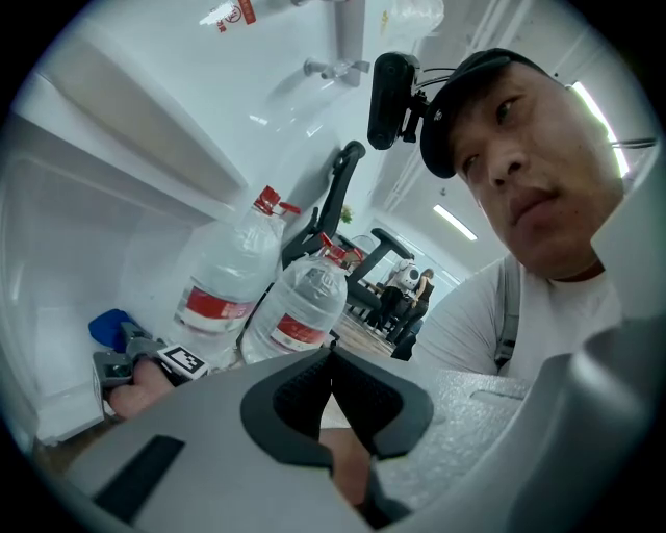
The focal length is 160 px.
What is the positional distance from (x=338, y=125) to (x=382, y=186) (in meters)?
3.228

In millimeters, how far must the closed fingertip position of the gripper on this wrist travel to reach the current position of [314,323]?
379

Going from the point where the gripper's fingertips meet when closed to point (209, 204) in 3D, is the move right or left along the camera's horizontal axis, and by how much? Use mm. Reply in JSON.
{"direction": "left", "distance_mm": 145}

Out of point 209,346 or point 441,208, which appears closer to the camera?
point 209,346

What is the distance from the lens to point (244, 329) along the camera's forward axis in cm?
48.0

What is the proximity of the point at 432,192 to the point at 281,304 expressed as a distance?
3.952 m

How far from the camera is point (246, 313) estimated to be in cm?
36.8

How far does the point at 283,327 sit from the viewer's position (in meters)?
0.435

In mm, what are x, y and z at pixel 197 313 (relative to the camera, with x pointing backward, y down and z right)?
(-260, 101, -282)

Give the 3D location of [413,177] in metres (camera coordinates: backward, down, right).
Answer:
(-2.588, -1.683, 1.543)

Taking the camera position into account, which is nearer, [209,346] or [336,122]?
[209,346]

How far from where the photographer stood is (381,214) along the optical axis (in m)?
4.035

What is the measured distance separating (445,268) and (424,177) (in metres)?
2.502

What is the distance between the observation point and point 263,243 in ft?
1.087

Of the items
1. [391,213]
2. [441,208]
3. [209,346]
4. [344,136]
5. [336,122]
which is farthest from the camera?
[391,213]

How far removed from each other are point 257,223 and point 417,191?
13.002 ft

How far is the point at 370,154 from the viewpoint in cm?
149.7

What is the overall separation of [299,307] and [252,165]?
0.372 metres

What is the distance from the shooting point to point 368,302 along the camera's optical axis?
0.764 meters

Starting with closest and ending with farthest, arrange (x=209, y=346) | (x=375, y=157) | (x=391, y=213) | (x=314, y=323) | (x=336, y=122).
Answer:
1. (x=209, y=346)
2. (x=314, y=323)
3. (x=336, y=122)
4. (x=375, y=157)
5. (x=391, y=213)

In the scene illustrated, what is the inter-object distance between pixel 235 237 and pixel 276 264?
14.2cm

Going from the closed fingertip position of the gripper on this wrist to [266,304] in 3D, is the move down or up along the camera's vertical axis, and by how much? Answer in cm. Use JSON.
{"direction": "down", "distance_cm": 7.1}

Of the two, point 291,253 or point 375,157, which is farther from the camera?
point 375,157

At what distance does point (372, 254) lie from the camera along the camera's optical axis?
2.314ft

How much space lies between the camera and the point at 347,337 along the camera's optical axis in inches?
57.25

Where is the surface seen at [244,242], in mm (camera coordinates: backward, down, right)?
(-292, -47, -179)

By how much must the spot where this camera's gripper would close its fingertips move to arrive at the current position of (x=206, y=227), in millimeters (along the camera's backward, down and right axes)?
(-80, -109, -192)
